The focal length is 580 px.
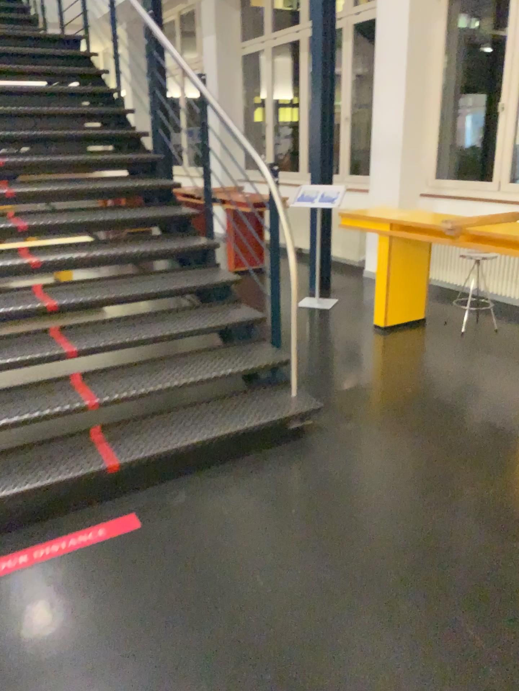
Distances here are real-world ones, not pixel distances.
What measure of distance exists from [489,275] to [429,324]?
64cm

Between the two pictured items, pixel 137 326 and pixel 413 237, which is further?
pixel 413 237

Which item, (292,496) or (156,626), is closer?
(156,626)

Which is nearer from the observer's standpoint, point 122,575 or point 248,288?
point 122,575

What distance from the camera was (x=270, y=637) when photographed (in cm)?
177

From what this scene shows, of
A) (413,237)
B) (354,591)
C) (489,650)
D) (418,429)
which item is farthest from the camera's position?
(413,237)

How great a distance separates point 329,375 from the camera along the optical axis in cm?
372

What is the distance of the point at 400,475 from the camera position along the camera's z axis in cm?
262

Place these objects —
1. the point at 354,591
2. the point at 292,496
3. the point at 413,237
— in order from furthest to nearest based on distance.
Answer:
1. the point at 413,237
2. the point at 292,496
3. the point at 354,591

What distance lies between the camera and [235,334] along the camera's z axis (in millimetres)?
3637

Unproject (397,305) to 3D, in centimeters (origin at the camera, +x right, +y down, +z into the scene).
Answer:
(111, -26, 463)

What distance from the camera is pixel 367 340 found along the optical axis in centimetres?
441

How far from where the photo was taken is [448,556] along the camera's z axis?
2096mm

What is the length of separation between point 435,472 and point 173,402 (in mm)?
1391

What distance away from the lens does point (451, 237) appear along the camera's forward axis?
396 centimetres

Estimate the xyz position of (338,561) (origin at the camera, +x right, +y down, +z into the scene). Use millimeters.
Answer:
(287, 808, 2088)

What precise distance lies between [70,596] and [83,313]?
1.63m

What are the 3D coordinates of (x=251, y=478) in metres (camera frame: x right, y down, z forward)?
(-0.03, 0.64, 2.63)

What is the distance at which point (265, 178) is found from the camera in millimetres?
3109

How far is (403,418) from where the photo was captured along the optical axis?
3.17 m

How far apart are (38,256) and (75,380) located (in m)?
1.04

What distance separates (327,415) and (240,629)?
5.06ft

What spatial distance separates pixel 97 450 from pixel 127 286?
1.14 metres
